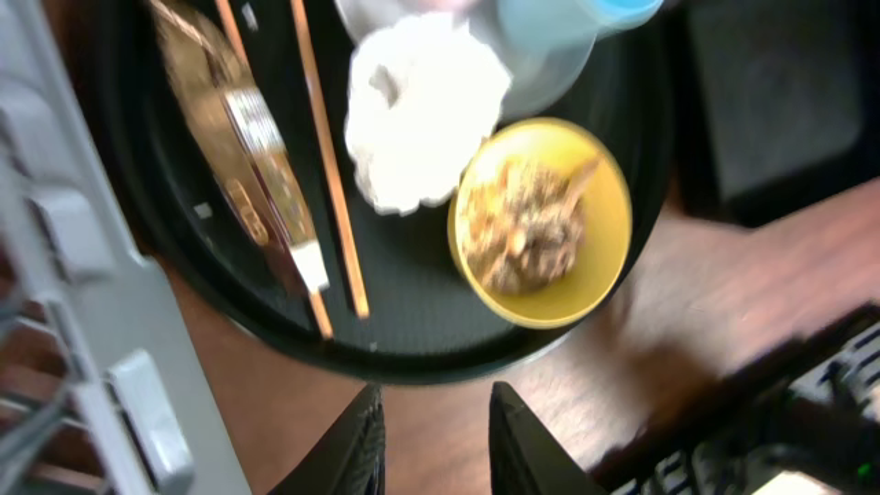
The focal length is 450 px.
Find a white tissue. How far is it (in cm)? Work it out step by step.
Location: (429, 83)
Edges: (351, 71), (475, 152)
Size in pixels = √((475 - 351)² + (152 - 71)²) = 148 px
True size ≈ 7.8 cm
Distance from the camera = focal length × true size / size in pixels = 450 × 7.8 / 148 = 23.7 cm
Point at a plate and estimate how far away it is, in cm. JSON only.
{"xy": [545, 73], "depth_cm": 30.7}
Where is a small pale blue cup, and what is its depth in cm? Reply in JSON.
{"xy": [545, 25], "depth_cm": 26.0}
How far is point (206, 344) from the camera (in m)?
0.252
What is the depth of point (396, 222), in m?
0.283
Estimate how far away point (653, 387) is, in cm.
36.3
